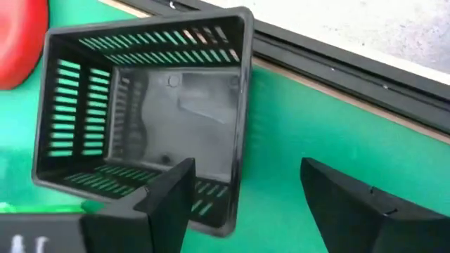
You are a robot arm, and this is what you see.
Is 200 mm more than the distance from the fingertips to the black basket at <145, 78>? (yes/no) yes
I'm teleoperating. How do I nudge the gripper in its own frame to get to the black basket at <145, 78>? 80 mm left; 27 mm up; 104 mm forward
